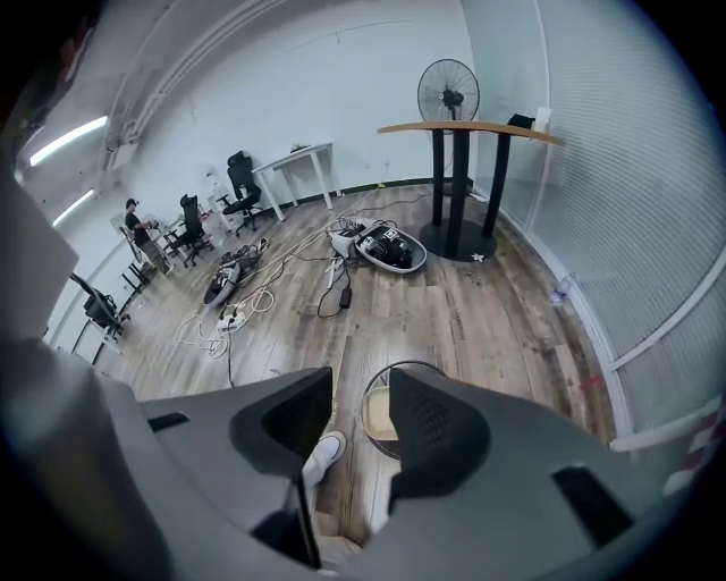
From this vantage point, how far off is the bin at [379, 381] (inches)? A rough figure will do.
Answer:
Roughly 24in.
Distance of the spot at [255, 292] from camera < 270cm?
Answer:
yes
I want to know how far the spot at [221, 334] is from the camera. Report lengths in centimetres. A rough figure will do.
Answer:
91cm.
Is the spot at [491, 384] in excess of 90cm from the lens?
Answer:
no
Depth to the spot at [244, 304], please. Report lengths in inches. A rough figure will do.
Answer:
I'd estimate 42in.
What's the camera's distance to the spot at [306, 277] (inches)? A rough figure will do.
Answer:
About 45in from the camera.
